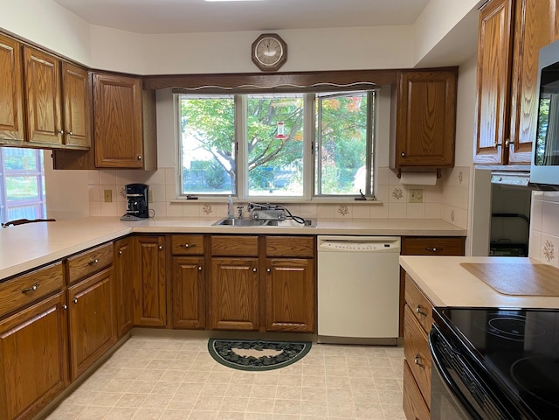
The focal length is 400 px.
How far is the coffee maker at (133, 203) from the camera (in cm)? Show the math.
Edges: (135, 183), (135, 219)
True span ≈ 30.0 cm
Span in pixels = 219 - 183 = 36 px
Distance from the camera = focal length * true span / span in pixels = 400 * 30.0 / 36 = 333.3 cm
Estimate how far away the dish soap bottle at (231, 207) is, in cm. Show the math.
Edges: (230, 195), (230, 219)
True span ≈ 20.3 cm
Span in pixels = 219 - 195 = 24 px
Distance from the camera = focal length * true span / span in pixels = 400 * 20.3 / 24 = 338.3 cm
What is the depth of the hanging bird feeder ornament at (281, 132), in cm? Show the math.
Edges: (281, 121), (281, 140)
True span ≈ 15.7 cm
Span in pixels = 140 - 121 = 19 px
Distance from the camera = focal length * true span / span in pixels = 400 * 15.7 / 19 = 330.5 cm
